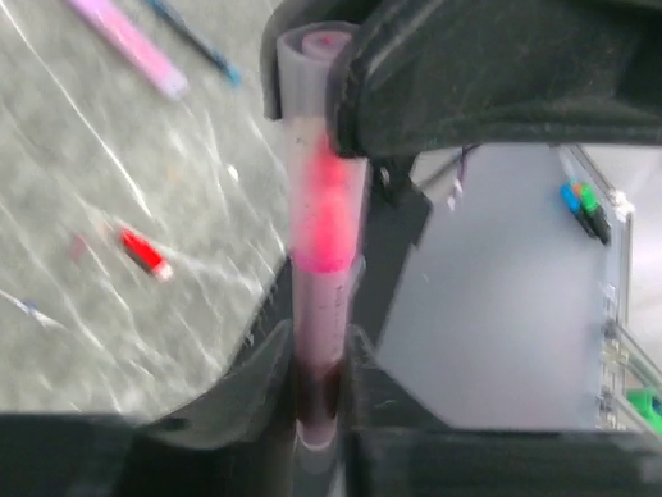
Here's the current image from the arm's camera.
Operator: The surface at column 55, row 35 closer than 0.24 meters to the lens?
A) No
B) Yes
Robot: A
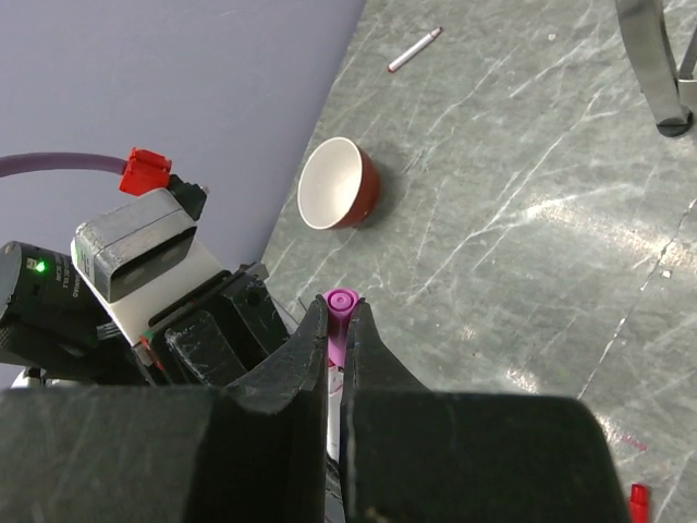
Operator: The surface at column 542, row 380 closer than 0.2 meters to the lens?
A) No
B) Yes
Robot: A
